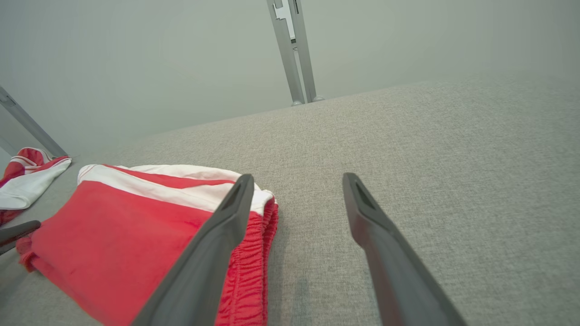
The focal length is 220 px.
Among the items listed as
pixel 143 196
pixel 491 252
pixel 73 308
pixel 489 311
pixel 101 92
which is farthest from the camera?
pixel 101 92

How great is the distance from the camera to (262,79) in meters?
0.664

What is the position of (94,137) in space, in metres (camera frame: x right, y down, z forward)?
(-0.739, -0.095, 0.824)

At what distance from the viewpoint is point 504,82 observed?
29.9 cm

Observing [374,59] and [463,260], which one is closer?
[463,260]

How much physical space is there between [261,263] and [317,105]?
29.1 centimetres

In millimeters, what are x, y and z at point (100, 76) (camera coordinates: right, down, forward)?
(-591, -270, 676)

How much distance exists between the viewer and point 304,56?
2.046 ft

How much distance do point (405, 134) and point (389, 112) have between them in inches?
2.29

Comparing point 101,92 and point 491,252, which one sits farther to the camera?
point 101,92

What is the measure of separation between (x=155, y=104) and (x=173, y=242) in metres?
0.704

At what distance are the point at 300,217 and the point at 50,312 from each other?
0.231 metres

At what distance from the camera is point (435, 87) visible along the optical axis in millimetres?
331

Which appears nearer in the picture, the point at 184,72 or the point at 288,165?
the point at 288,165

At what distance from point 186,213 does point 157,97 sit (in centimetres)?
65.9

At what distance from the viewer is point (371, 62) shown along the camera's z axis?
618 millimetres

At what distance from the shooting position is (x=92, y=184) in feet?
0.847

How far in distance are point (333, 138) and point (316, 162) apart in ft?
0.156

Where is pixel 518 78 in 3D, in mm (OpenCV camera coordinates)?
(324, -120, 301)

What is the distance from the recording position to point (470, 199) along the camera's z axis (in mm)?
169

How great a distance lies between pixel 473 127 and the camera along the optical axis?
23.2 cm

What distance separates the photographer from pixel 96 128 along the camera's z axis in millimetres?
800

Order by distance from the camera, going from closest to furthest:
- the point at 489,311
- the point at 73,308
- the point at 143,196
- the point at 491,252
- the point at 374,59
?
the point at 489,311 → the point at 491,252 → the point at 73,308 → the point at 143,196 → the point at 374,59
